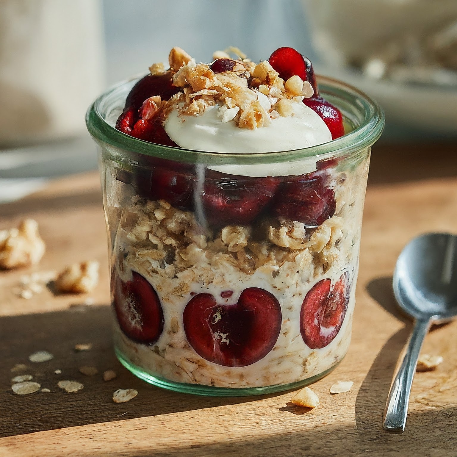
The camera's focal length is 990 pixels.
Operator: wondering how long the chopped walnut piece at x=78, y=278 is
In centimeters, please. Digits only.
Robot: 1.5
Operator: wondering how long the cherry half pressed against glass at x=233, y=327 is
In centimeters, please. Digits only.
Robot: 2.5
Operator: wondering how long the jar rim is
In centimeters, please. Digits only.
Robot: 7.5
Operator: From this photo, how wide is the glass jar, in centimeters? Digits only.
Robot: 9.0
